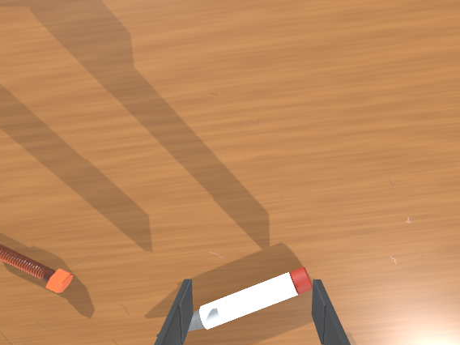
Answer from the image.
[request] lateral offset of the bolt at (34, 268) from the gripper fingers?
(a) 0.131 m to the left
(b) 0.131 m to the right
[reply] (a)
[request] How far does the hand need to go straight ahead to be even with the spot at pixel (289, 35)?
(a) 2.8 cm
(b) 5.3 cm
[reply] (a)
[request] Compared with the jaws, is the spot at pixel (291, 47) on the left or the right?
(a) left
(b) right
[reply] (b)
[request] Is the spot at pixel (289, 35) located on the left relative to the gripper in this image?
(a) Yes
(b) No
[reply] (b)
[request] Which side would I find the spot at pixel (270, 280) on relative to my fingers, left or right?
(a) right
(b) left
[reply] (a)
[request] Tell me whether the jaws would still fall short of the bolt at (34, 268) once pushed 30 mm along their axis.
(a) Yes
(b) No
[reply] (b)
